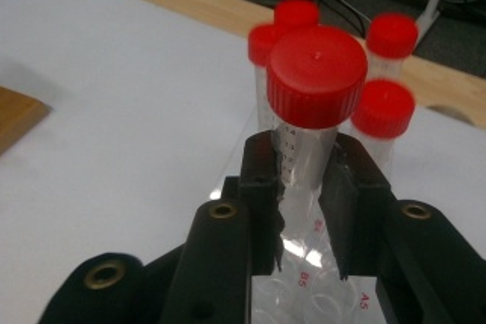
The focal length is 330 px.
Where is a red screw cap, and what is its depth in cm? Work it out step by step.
Position in the image: (391, 40)
Endpoints: (369, 27), (415, 43)
Apparent size = sqrt((415 - 369)**2 + (43 - 27)**2) = 49 px
Actual size ~ 2.0 cm
Depth = focal length * actual size / apparent size = 330 * 2.0 / 49 = 13.5 cm
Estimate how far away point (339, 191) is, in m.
0.082
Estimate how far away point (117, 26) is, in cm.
37.5
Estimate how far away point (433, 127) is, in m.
0.275
